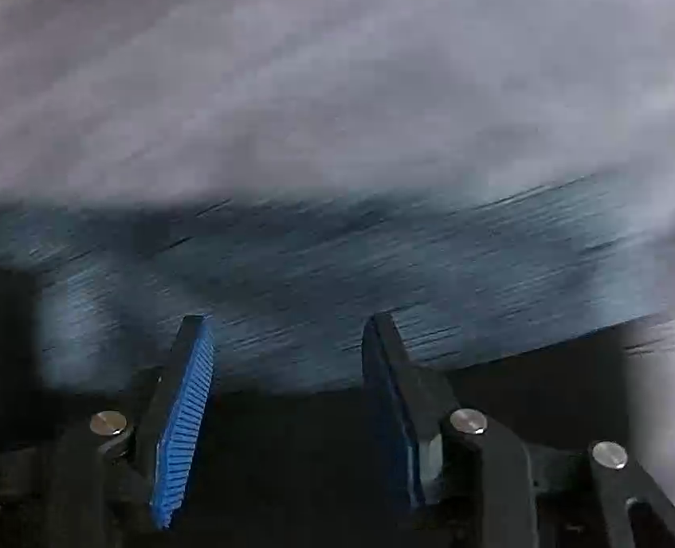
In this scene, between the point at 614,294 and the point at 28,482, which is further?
the point at 614,294

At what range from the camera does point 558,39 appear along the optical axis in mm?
198

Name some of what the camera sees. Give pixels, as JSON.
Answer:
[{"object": "pants", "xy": [297, 459]}]

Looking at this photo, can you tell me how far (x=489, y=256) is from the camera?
7.58 inches

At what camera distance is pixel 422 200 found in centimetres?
20.1

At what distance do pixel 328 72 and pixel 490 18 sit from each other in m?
0.085

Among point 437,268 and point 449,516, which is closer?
point 449,516

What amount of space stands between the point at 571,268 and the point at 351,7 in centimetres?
16.4

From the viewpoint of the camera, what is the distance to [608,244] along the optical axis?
0.615 feet

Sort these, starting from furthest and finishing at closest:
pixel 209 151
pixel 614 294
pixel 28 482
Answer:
pixel 209 151 > pixel 614 294 > pixel 28 482

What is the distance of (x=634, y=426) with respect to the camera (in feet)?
0.559

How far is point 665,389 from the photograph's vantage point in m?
0.175

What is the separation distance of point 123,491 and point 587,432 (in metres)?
0.173

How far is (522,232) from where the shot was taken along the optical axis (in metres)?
0.192

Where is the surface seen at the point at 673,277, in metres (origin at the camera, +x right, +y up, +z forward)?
(0.150, -0.007, 0.182)

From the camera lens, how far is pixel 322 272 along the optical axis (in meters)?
0.203

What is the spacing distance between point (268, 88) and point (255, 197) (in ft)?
0.183

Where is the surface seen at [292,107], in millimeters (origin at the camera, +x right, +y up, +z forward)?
(-21, 77, 218)
